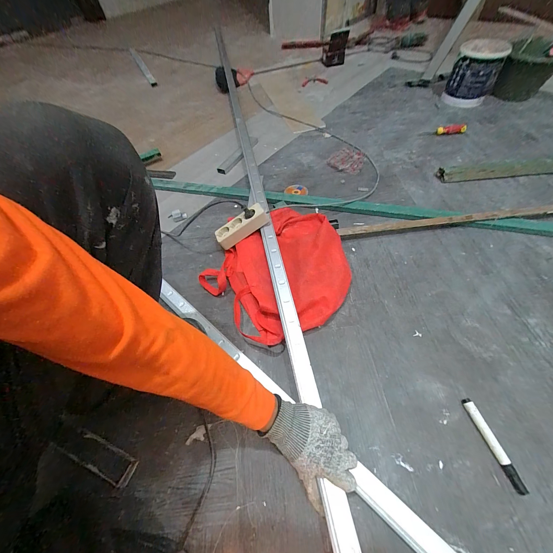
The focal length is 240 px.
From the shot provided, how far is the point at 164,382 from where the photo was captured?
0.277 meters

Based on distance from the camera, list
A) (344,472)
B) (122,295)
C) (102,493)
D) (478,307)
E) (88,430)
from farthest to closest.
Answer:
1. (478,307)
2. (88,430)
3. (102,493)
4. (344,472)
5. (122,295)

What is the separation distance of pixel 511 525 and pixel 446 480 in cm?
9.6

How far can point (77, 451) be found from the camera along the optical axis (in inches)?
17.56

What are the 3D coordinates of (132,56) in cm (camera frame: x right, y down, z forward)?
(-112.7, -172.2, 191.4)

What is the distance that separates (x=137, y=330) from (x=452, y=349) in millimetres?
609

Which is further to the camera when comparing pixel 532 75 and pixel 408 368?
pixel 532 75

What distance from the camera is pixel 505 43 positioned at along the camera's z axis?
0.996 metres

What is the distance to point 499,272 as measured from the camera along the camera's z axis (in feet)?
2.091

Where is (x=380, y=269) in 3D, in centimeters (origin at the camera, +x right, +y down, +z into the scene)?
(28.4, -1.8, 66.5)

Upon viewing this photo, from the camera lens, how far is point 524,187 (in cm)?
80.3

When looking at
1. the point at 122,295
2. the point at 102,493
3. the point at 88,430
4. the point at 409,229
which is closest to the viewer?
the point at 122,295

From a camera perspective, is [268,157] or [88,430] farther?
[268,157]

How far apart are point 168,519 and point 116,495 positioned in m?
0.099

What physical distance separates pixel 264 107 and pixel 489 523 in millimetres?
1726

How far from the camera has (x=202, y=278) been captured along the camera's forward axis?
26.44 inches

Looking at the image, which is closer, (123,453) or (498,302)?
(123,453)

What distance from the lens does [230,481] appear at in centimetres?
43.7

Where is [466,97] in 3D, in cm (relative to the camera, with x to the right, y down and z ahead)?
(85.9, -80.9, 110.3)

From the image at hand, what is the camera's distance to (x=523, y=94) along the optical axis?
1068 millimetres

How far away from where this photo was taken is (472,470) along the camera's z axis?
1.377ft

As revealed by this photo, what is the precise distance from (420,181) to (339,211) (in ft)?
1.099

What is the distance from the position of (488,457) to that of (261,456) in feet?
1.308
